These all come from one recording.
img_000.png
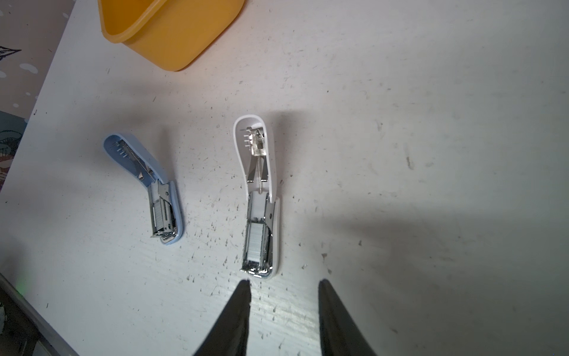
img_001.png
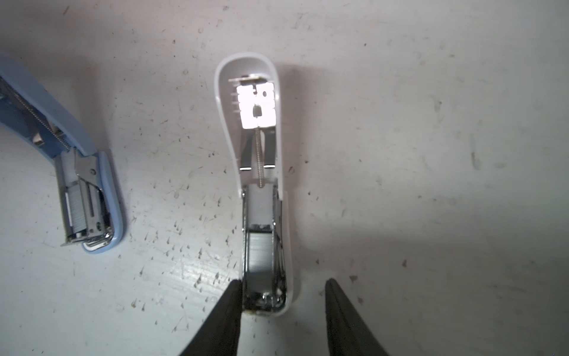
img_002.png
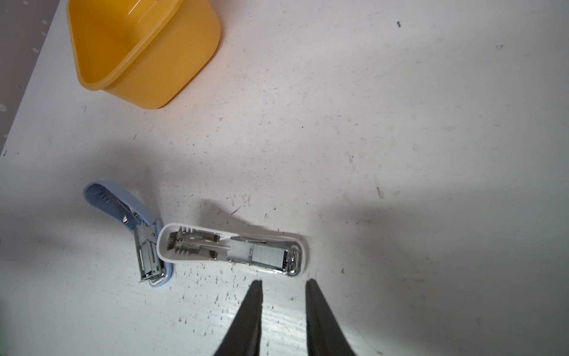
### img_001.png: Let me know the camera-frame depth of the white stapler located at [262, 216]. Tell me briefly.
Around 95 millimetres.

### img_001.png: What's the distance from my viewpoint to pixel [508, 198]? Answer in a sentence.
Its depth is about 93 millimetres.

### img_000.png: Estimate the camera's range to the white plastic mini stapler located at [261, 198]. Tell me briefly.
Depth: 150 millimetres.

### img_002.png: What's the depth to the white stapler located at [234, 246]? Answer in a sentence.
It's 164 millimetres away.

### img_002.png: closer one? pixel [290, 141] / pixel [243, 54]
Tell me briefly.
Going with pixel [290, 141].

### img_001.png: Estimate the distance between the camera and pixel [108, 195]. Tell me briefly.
Roughly 122 millimetres.

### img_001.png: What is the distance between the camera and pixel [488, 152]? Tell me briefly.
Around 97 millimetres.

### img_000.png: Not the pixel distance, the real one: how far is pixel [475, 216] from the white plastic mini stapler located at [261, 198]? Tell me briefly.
Somewhere around 129 millimetres.

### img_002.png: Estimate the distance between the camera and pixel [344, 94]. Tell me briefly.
169 millimetres or so.

